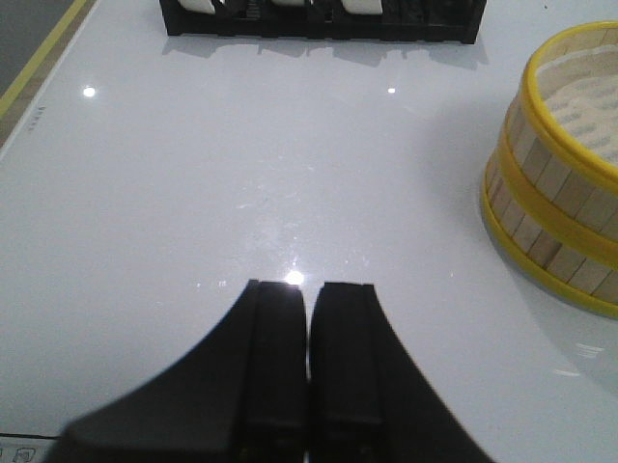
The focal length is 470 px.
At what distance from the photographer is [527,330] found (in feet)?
1.21

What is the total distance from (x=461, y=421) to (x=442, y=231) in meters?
0.16

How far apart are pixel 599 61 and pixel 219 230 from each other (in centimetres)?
32.9

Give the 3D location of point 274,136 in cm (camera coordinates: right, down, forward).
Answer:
(-3.8, -8.0, 51.0)

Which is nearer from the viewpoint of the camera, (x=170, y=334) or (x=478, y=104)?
(x=170, y=334)

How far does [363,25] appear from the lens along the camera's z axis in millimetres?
609

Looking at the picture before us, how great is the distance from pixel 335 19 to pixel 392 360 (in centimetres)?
58.8

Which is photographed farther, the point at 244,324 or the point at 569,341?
the point at 569,341

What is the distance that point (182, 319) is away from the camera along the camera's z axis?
0.37 meters

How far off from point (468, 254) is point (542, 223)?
0.231 feet

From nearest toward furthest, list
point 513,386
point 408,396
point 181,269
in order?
point 408,396, point 513,386, point 181,269

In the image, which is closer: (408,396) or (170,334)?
(408,396)

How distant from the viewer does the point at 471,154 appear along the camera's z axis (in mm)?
492

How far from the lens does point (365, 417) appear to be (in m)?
0.07

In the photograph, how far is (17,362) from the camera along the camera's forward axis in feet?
1.15

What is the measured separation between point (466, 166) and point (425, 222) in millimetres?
89

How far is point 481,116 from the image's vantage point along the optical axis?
53.1 centimetres

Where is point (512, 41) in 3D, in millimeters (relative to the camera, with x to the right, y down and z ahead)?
(264, -220, 624)

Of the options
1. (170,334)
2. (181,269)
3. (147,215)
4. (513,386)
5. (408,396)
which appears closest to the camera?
(408,396)

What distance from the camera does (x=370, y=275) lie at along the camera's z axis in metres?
0.40

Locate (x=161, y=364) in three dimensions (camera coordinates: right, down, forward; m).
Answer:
(-0.109, 0.113, 0.350)

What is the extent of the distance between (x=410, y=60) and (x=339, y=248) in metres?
0.31

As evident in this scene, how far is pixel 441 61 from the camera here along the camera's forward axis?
598 millimetres
